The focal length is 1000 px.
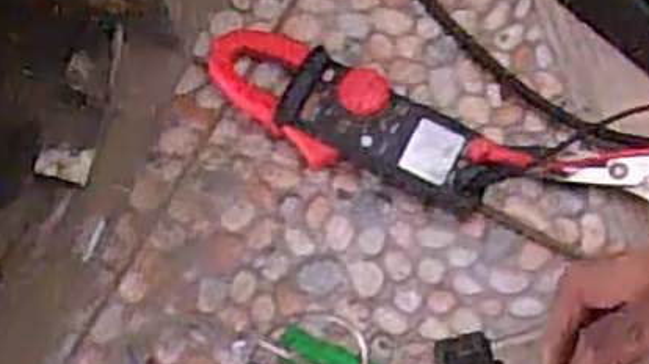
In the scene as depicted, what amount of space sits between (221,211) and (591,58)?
24.2cm

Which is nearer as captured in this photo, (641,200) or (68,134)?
(68,134)

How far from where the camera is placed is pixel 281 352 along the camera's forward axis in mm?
551

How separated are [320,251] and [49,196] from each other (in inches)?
6.27

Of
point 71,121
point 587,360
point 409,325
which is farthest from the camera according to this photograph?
point 409,325

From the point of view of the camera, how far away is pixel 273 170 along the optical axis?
1.931ft

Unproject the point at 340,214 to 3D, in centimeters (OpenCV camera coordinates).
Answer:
(1.0, 1.9, 58.1)

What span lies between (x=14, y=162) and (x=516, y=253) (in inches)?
11.00

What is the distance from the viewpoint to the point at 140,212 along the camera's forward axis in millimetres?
584

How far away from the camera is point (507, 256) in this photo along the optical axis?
575mm

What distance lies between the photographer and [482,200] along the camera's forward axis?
0.582m

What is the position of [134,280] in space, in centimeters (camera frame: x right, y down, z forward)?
(-10.7, 5.5, 56.9)

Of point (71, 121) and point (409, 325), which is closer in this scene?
point (71, 121)

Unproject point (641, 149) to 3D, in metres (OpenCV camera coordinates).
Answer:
(0.183, -0.019, 0.572)

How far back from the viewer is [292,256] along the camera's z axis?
0.574 metres

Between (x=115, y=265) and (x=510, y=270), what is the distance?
22.5 centimetres

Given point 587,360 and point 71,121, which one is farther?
point 71,121

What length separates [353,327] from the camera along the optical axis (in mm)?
558

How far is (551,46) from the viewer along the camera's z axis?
61.2 centimetres

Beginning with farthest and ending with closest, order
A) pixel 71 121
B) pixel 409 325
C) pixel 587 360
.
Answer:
pixel 409 325
pixel 71 121
pixel 587 360

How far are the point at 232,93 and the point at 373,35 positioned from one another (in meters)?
0.094

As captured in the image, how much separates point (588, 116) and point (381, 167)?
0.129m

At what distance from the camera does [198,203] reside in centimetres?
58.2
